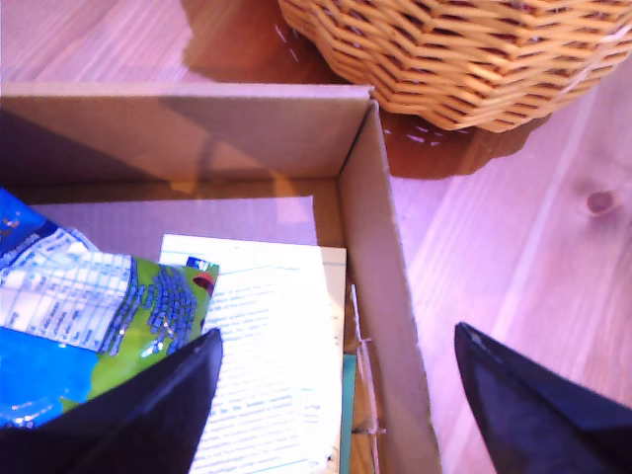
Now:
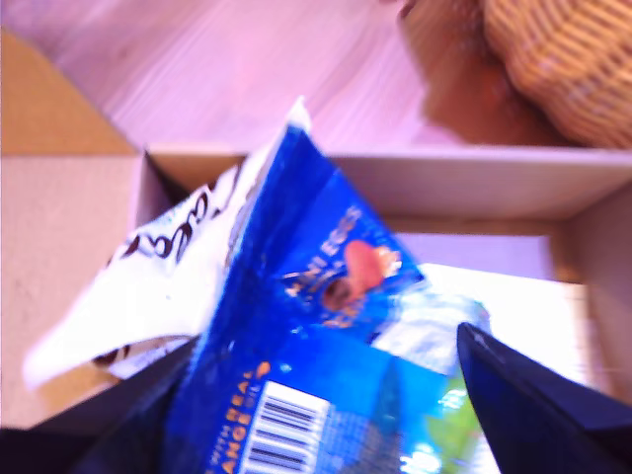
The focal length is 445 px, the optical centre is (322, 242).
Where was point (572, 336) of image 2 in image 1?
[328, 306]
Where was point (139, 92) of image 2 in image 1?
out of view
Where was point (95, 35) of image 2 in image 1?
out of view
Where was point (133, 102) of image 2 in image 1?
out of view
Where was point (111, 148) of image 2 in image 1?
out of view
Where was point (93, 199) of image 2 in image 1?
out of view
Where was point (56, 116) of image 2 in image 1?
out of view
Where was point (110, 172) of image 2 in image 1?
out of view
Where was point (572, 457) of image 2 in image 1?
on the gripper
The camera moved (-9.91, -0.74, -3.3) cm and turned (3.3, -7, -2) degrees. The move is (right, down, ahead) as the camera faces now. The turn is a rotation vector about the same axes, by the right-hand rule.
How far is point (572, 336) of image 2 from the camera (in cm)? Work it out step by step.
Match in image 1: (328, 306)
Lens distortion: small
Corrected for the turn = (328, 306) rotated by (-3.3, 7, 2) degrees = (380, 334)
Shift in x = 380 − 572 = -192 px
Pixels from centre = 380 − 322 = 58 px
Depth = (focal length × move right − pixels from centre × move ahead) ÷ shift = (445 × (-9.91) − 58 × (-3.3)) ÷ (-192) = (-4409.95 − (-191.4)) ÷ (-192) = -4218.55 ÷ (-192) = 22.0 cm
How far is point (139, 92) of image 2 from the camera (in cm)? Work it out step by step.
Match in image 1: out of view, so can't triangulate
Estimated depth ≈ 24.6 cm
